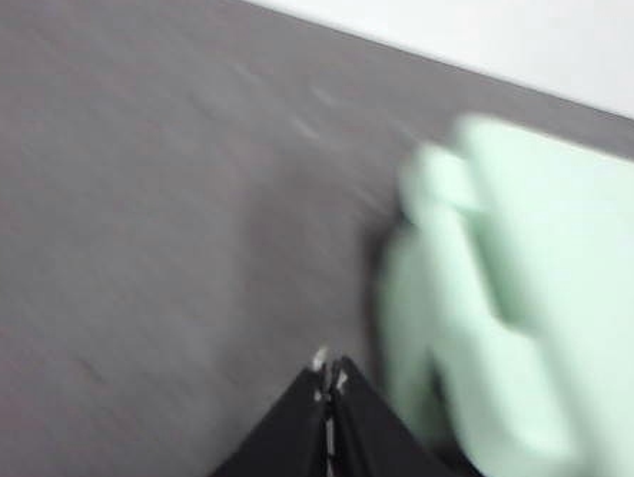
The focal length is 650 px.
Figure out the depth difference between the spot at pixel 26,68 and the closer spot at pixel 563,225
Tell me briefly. Close to 13.0cm.
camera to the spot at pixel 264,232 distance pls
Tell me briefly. Close to 34.9cm.
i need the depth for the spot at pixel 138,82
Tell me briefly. Maybe 43.7cm.
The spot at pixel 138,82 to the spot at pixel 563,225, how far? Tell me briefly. 29.5cm
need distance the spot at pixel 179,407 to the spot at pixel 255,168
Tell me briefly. It's about 18.6cm.
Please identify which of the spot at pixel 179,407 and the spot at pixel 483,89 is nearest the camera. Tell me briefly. It looks like the spot at pixel 179,407 is nearer.
